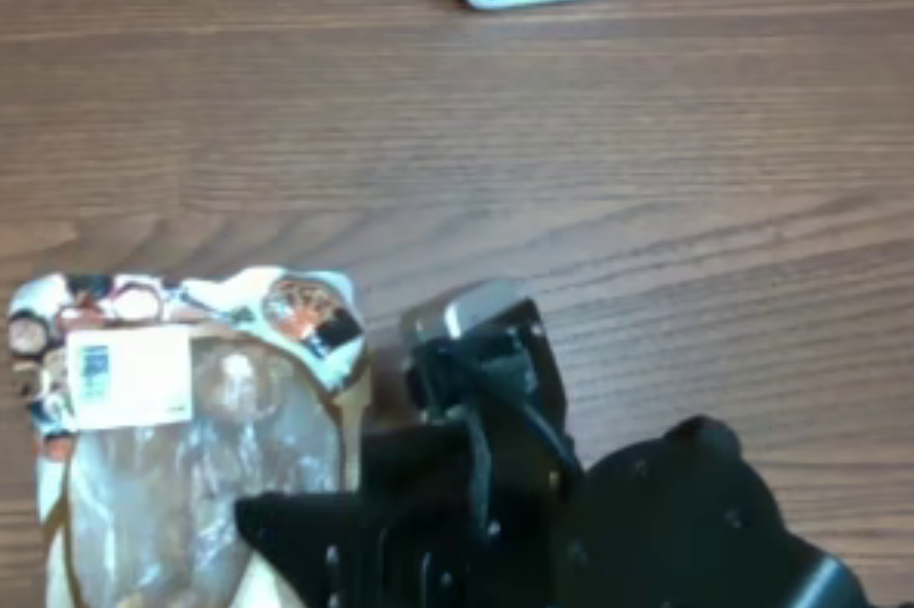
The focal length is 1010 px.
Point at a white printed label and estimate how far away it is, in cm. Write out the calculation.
Pixel: (125, 362)
Endpoints: (70, 381), (190, 375)
Size in pixels = √((190 - 70)² + (381 - 375)²) = 120 px
True size ≈ 5.0 cm
Depth = focal length × true size / size in pixels = 1010 × 5.0 / 120 = 42.1 cm
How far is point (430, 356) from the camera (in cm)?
32.2
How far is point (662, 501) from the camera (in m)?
0.248
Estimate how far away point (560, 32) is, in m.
0.478
